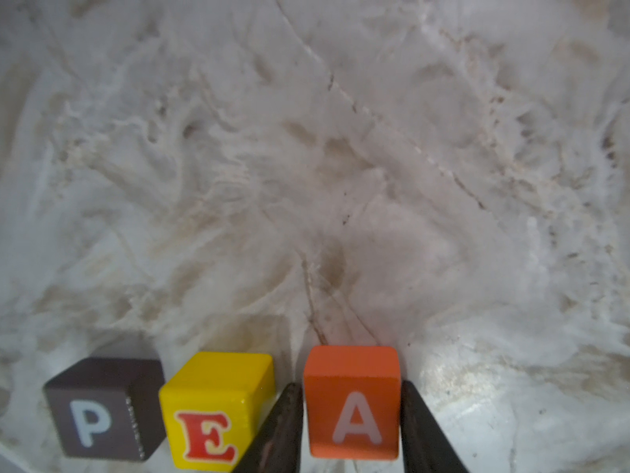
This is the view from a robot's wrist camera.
- How far must the fingertips go to be at the block?
- 1.5 cm
